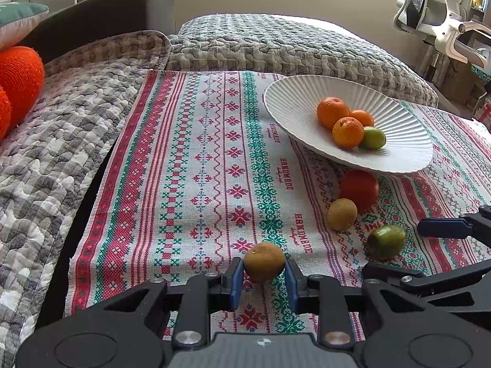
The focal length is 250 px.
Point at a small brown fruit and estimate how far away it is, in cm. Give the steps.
Pixel: (264, 261)
Edges: (255, 245), (272, 279)
Span in the image = √((272 − 255)² + (279 − 245)²) = 38 px
Physical span ≈ 2.4 cm
Distance = focal length × physical span ÷ span in the image = 250 × 2.4 ÷ 38 = 15.8 cm
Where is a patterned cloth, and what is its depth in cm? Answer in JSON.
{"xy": [203, 185], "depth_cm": 22.4}
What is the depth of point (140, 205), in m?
0.199
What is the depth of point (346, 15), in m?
1.458
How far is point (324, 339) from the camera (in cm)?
6.1
